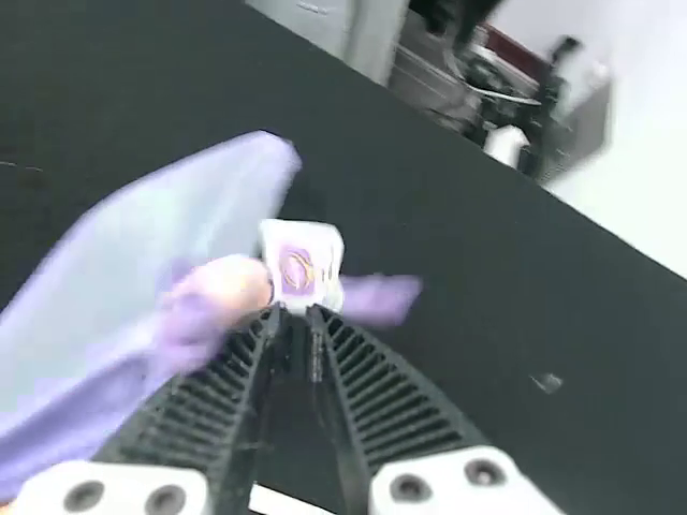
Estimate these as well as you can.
1. what is distance of the surface at <217, 447> to the camera
A) 16.7 cm
B) 33.2 cm
C) 8.4 cm
C
2. Camera-to-surface at <405, 138> range?
A) 61.0 cm
B) 40.8 cm
B
3. How far does the camera sit from the surface at <337, 48>?
A) 129.1 cm
B) 69.4 cm
B
4. What's the camera depth reading for the surface at <303, 445>?
A) 53.9 cm
B) 99.5 cm
C) 183.7 cm
D) 29.2 cm
D
